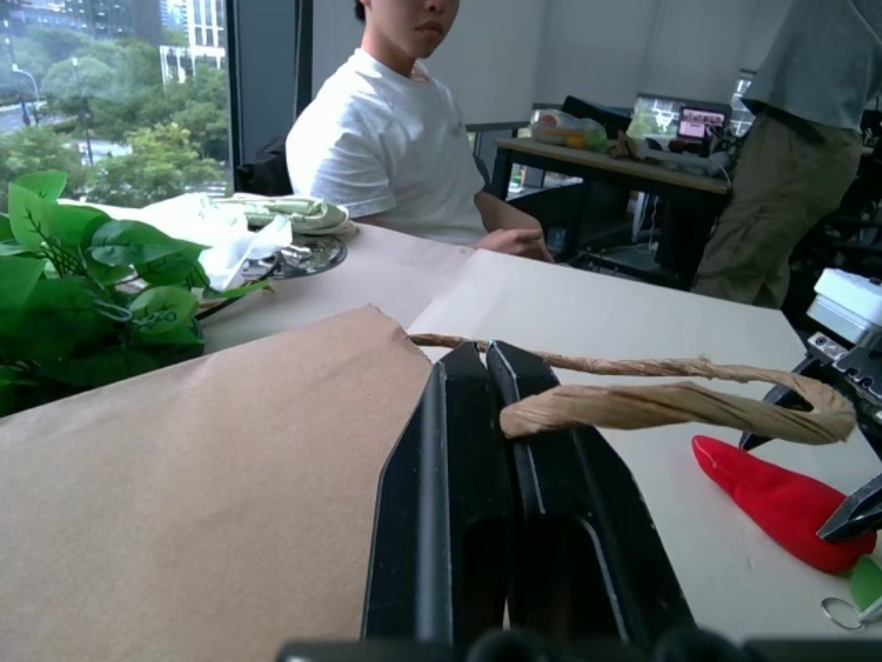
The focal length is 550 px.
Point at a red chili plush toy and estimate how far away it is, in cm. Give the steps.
Pixel: (786, 502)
Edge pixels: (765, 531), (794, 473)
Apparent span = sqrt((794 - 765)^2 + (531 - 473)^2) = 65 px
Physical span: about 3.8 cm
Depth = focal length * physical span / apparent span = 550 * 3.8 / 65 = 32.2 cm
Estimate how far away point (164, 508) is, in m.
0.167
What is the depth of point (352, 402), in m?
0.202
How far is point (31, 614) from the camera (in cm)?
13.8
